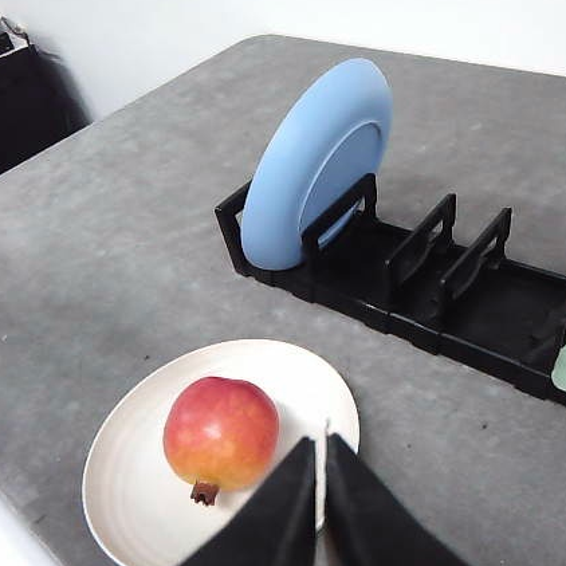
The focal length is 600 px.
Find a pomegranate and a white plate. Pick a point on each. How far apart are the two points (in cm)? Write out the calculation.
Pomegranate: at (219, 429), depth ~ 39.2 cm
White plate: at (148, 492), depth ~ 44.1 cm
Gap across the image ~ 8.1 cm
Depth gap = 44.1 - 39.2 = 4.9 cm
Total distance = sqrt(gap across the image**2 + depth gap**2) = sqrt(8.1**2 + 4.9**2) = 9.5 cm
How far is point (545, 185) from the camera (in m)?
0.63
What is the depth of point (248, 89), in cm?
94.0
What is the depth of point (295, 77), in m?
0.94
